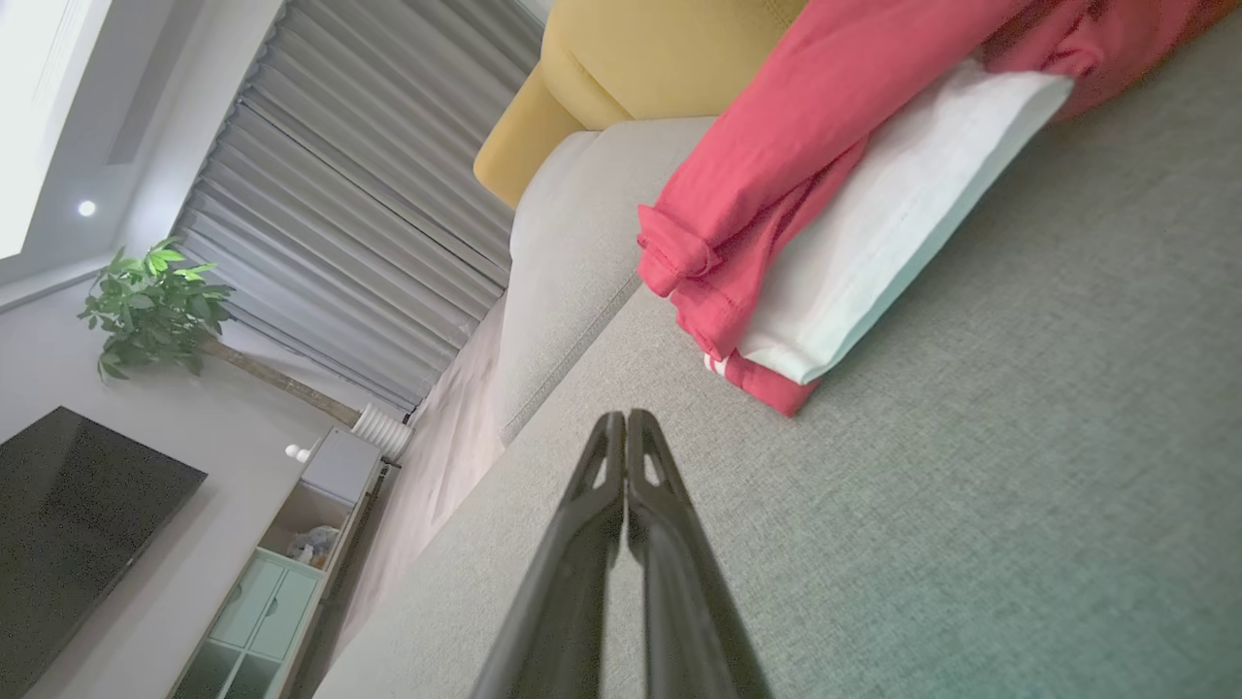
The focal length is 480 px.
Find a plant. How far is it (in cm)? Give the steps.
Location: (151, 310)
Edge pixels: (117, 378), (184, 260)
Apparent size = √((184 - 117)² + (378 - 260)²) = 136 px
Real size ≈ 77.4 cm
Depth = focal length × real size / apparent size = 480 × 77.4 / 136 = 273.2 cm
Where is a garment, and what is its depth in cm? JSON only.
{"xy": [818, 197], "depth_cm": 18.0}
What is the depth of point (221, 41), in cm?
272.6
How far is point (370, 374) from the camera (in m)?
3.836
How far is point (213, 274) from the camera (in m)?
3.119
